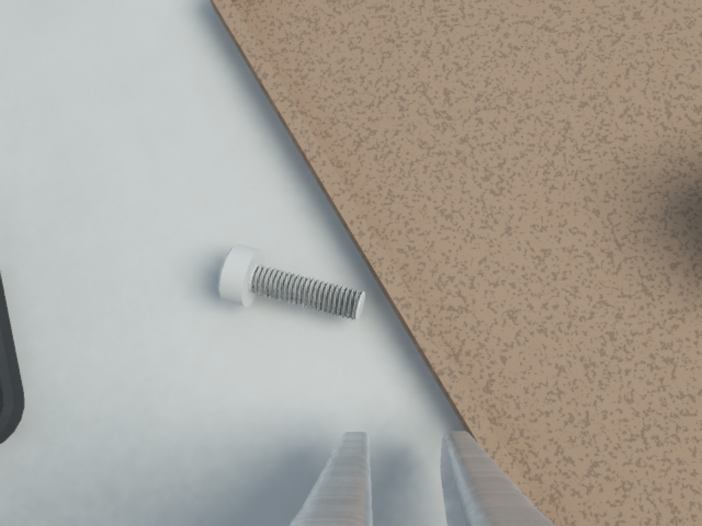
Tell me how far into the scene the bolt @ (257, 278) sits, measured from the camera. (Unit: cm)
15.7 centimetres.
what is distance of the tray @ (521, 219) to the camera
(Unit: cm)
16.4 centimetres.
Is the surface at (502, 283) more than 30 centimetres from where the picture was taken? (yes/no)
No.
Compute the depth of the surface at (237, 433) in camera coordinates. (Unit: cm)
15.8 centimetres.
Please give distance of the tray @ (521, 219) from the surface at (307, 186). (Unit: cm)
5.8 centimetres.
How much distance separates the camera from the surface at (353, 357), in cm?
16.1 centimetres.
